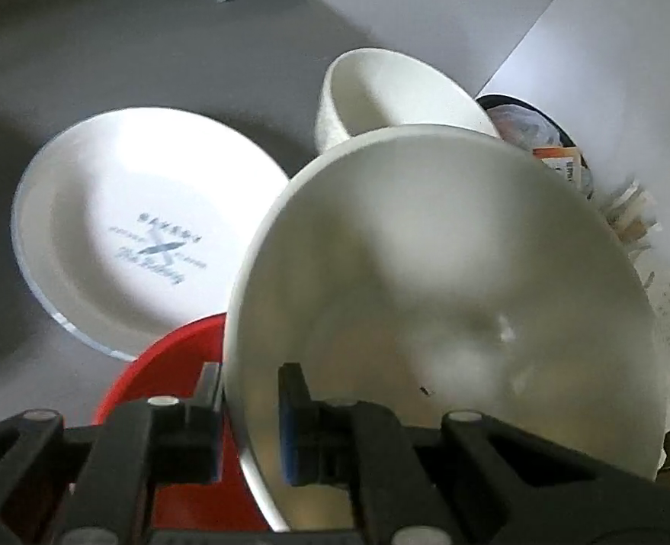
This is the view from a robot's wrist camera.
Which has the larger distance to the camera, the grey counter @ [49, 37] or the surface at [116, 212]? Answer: The grey counter @ [49, 37] lies farther out.
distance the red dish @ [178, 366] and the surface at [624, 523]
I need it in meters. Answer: It comes to 0.186 m.
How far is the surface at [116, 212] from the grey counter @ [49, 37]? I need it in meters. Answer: It's about 0.173 m.
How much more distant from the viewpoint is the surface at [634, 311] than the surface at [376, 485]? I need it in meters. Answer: 0.095 m more distance.
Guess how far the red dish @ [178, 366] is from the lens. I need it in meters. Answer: Somewhere near 0.219 m.
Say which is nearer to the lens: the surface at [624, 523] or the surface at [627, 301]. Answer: The surface at [624, 523] is closer.
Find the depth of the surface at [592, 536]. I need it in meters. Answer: Close to 0.060 m.
